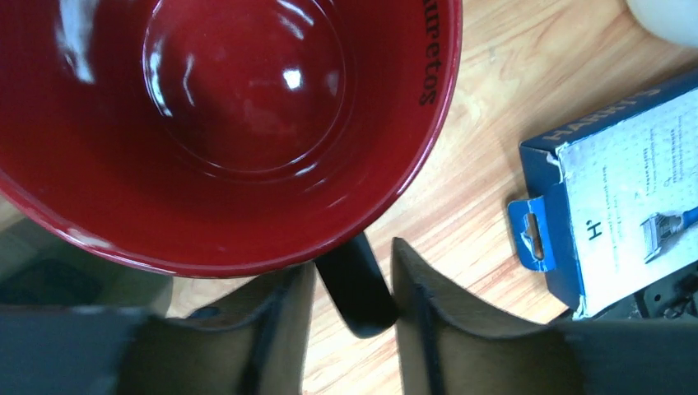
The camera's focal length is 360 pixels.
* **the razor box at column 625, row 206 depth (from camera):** 20.6 cm.
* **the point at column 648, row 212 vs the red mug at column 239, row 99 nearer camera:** The red mug at column 239, row 99.
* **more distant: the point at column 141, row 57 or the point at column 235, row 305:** The point at column 141, row 57.
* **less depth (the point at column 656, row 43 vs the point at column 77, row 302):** The point at column 77, row 302.
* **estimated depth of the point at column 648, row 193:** 20.8 cm.
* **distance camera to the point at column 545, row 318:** 25.7 cm.
